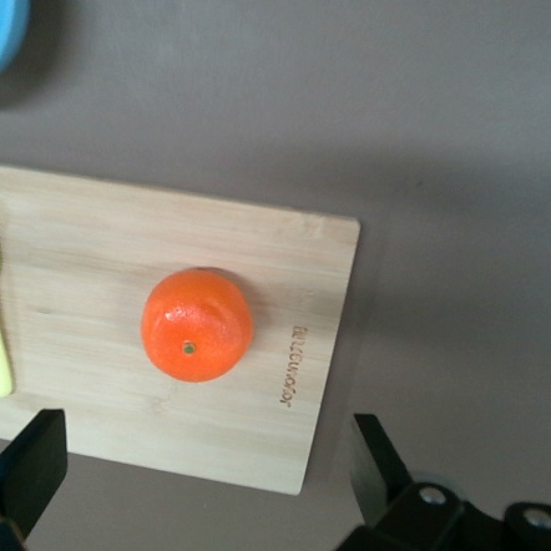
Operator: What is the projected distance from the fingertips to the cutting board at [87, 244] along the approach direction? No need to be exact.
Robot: It's 19 cm.
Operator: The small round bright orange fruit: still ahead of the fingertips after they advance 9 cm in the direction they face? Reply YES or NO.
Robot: YES.
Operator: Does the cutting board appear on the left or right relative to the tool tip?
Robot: Left, I think.
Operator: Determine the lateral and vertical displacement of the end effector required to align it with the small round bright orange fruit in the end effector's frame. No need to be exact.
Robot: 2 cm to the left and 1 cm up should do it.
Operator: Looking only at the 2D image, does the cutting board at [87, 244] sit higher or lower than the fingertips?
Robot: The cutting board at [87, 244] is higher in the 2D image.
